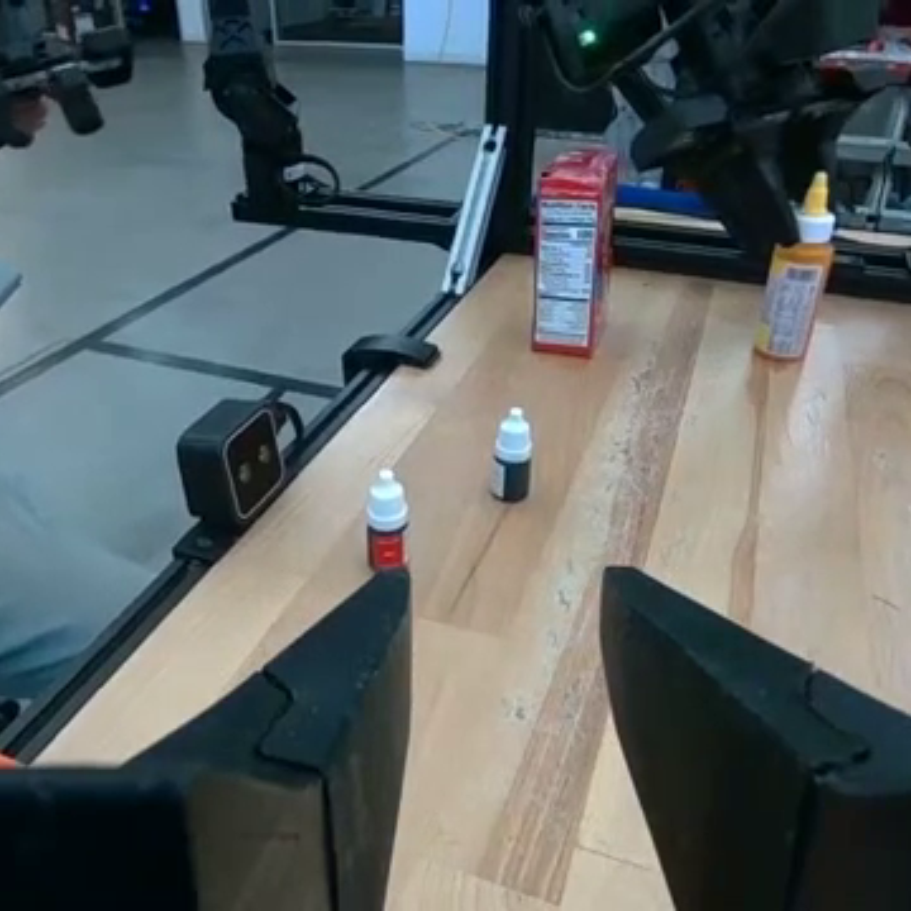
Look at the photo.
(1) Splitting the image down the middle and listing items per half, on which half's list, right or left, does the yellow squeeze bottle @ (x=800, y=269) not appear?
Solution: Left.
(2) To touch the yellow squeeze bottle @ (x=800, y=269), would the camera have to travel farther than the white cap @ (x=388, y=507) is from it?
Solution: Yes.
(3) Suppose the white cap @ (x=388, y=507) stays put and the yellow squeeze bottle @ (x=800, y=269) gets nudged toward it. Seen from the camera, does the yellow squeeze bottle @ (x=800, y=269) slide left or right?
Solution: Left.
(4) If a level laser beam moves downward across the image from its top, which of the white cap @ (x=388, y=507) or the yellow squeeze bottle @ (x=800, y=269) does it cross first?
Solution: The yellow squeeze bottle.
